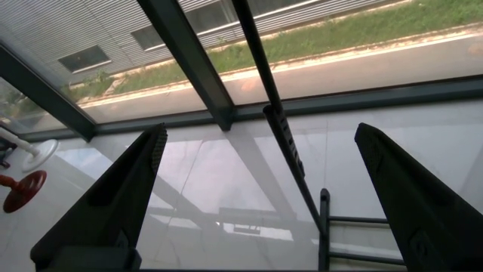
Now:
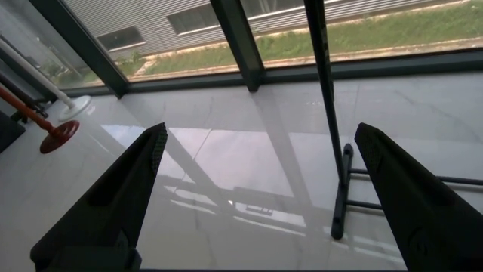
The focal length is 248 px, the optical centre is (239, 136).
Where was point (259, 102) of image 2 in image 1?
[234, 141]
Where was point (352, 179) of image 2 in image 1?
[331, 226]
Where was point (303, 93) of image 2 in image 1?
hidden
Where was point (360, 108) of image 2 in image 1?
[330, 146]
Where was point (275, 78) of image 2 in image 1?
[247, 116]
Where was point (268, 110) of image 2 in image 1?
[244, 152]
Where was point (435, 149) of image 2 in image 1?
hidden
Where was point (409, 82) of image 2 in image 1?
[372, 116]
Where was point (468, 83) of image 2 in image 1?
[422, 116]
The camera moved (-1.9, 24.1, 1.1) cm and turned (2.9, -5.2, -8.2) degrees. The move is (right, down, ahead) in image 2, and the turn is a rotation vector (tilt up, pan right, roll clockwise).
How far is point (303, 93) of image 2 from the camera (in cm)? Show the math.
In image 1: hidden, so can't triangulate
Estimated depth ≈ 104.4 cm
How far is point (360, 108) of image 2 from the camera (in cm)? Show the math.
In image 1: (330, 146)
Lens distortion: small
Corrected for the turn = (330, 146) rotated by (-2.9, 5.2, 8.2) degrees = (354, 174)
Parallax in y = 174 − 108 = 66 px
Pixels from centre = 174 − 136 = 38 px
Depth = (focal length × move down − pixels from centre × move ahead) ÷ parallax = (248 × 24.1 − 38 × 1.1) ÷ 66 = (5976.8 − 41.8) ÷ 66 = 5935 ÷ 66 = 89.9 cm
